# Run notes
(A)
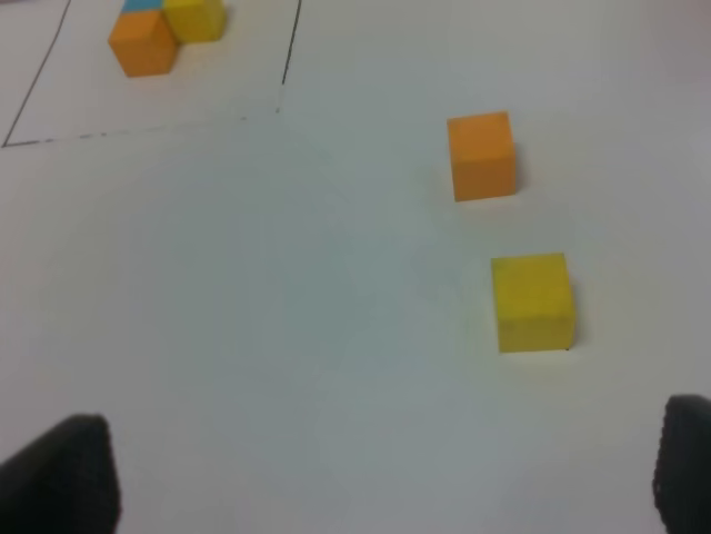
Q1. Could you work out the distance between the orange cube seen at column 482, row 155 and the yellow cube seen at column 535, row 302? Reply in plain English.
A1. Best guess: 11.5 cm.

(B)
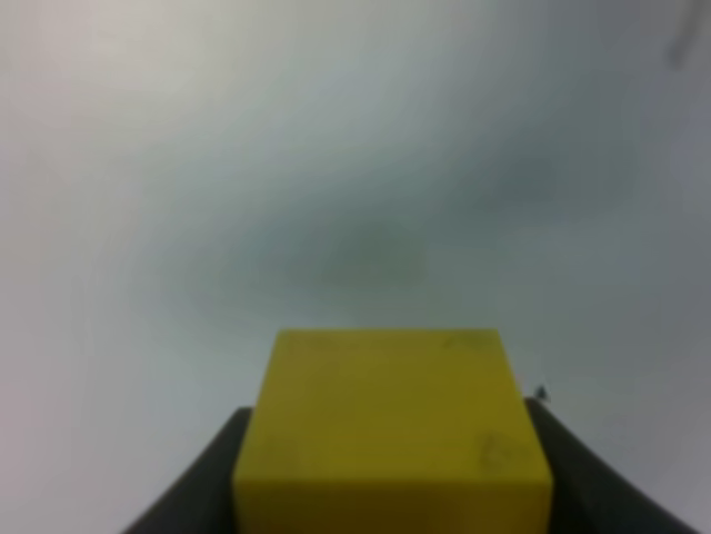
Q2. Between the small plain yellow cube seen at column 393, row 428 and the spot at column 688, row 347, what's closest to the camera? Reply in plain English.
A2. The small plain yellow cube seen at column 393, row 428 is closer.

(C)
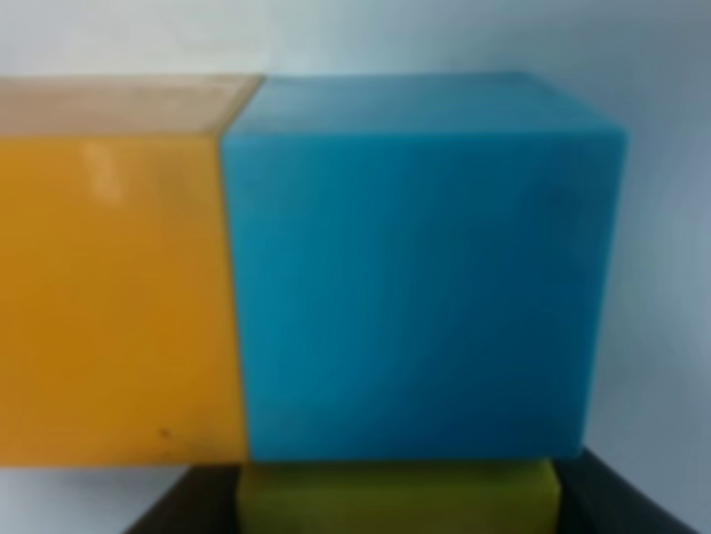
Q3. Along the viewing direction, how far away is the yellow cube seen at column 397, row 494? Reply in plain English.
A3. I'd say 9.0 cm.

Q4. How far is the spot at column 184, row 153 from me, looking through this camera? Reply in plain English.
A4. About 6.9 cm from the camera.

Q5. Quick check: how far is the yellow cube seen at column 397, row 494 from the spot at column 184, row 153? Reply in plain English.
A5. approx 5.2 cm

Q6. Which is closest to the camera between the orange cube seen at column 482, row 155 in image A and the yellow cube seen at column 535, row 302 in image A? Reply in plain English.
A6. The yellow cube, it seems.

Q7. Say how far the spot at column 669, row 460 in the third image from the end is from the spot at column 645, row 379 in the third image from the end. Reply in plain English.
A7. About 26.9 cm apart.

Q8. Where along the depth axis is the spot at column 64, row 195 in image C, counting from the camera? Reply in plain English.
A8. Looks like 7.0 cm.

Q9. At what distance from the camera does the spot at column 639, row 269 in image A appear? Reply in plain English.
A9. About 40.1 cm from the camera.

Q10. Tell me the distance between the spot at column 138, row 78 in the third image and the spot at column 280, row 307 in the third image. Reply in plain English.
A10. Estimated: 5.0 cm.

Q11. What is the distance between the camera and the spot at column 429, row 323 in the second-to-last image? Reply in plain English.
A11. 17.8 cm, roughly.

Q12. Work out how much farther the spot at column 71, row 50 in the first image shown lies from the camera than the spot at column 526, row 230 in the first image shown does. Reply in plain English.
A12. Roughly 23.8 cm farther from the camera.

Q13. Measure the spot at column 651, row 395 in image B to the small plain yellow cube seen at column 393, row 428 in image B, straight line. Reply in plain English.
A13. It's about 11.8 cm.

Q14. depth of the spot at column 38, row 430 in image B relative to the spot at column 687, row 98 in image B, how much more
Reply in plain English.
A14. Just about 2.8 cm.

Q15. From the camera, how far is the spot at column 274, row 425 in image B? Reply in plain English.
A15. The depth is 10.4 cm.

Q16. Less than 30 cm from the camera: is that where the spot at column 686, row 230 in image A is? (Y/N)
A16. N

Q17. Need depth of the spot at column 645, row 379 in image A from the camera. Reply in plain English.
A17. The spot at column 645, row 379 in image A sits about 36.0 cm away.

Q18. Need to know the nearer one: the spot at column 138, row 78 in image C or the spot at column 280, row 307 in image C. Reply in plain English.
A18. the spot at column 280, row 307 in image C

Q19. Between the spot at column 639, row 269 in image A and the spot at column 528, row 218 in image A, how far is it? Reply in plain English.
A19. Straight line: 7.6 cm.

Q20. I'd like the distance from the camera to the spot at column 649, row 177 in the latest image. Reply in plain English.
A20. Its depth is about 11.3 cm.

